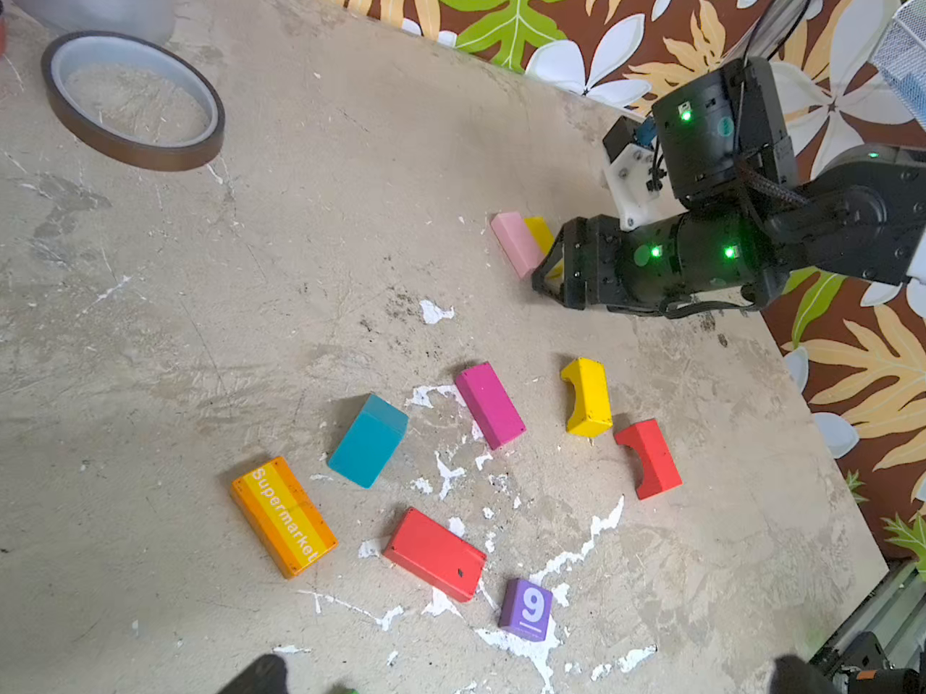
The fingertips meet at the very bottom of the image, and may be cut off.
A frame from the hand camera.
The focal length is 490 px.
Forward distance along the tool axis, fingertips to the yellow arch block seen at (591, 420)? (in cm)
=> About 29.5 cm along the axis.
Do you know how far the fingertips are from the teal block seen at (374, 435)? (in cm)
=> Estimated at 23.0 cm.
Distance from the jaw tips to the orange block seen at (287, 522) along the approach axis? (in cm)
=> Close to 14.9 cm.
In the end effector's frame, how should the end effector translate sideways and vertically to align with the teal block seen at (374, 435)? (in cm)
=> The gripper should go 9.2 cm left and 6.0 cm down.
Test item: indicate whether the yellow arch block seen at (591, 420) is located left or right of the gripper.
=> Easy: right.
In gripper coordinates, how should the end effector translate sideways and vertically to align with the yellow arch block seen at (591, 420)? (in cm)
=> You'd move 5.7 cm right and 10.0 cm down.
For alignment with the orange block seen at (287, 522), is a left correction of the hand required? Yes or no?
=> Yes.
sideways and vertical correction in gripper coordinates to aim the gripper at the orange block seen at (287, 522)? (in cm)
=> Shift 12.7 cm left and 8.0 cm down.
